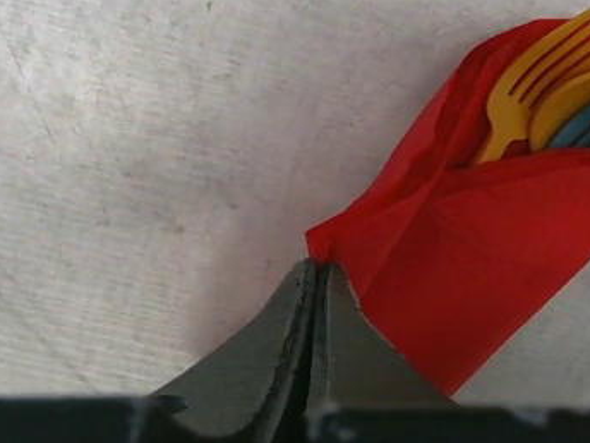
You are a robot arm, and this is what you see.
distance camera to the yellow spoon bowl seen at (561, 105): 21.0 cm
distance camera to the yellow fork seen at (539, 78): 20.9 cm
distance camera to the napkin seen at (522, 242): 22.3 cm
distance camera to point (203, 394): 7.9 cm
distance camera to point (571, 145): 21.4 cm
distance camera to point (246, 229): 23.4 cm
